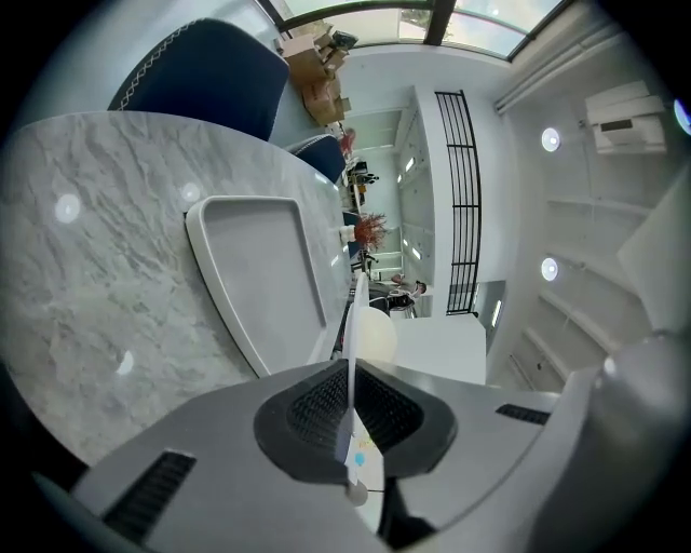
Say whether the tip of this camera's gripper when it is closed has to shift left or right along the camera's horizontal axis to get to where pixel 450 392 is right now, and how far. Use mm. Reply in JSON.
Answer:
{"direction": "right", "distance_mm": 36}

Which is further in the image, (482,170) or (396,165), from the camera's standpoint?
(396,165)

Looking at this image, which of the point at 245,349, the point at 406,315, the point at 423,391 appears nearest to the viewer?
the point at 423,391

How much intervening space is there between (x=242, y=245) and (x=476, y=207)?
4.680m

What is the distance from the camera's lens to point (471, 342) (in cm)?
307.1

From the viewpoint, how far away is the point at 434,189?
3.216 metres

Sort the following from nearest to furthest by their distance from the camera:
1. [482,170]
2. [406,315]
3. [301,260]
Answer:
[301,260] < [482,170] < [406,315]

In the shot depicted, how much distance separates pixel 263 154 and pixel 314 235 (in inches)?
11.10

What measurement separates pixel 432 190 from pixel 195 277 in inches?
170.53

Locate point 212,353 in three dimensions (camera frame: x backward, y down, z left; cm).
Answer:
(-15.5, 9.3, 16.5)

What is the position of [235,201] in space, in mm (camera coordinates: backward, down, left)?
(-184, -104, 151)

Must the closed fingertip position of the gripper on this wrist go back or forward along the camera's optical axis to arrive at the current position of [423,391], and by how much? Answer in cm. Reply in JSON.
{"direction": "back", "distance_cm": 5.3}

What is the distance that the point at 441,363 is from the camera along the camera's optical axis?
2.804 metres

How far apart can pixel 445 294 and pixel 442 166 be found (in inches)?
126.10

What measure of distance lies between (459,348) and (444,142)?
4.694 metres

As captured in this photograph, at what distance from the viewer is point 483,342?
117.46 inches

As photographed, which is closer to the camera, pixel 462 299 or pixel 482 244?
pixel 482 244

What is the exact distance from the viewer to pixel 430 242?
396.5 cm

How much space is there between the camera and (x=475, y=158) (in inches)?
106.72

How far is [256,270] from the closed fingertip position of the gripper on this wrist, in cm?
21.4

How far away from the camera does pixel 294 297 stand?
1.124 feet

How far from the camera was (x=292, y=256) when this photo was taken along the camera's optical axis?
0.346 m

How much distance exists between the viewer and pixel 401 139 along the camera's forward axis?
4528 mm

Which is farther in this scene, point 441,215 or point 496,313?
point 496,313

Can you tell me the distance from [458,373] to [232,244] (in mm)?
3747

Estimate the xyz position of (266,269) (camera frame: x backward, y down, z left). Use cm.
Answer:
(-26.5, -1.5, 14.1)

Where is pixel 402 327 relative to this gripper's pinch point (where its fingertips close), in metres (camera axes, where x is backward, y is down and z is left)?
(-3.851, 1.227, -1.393)
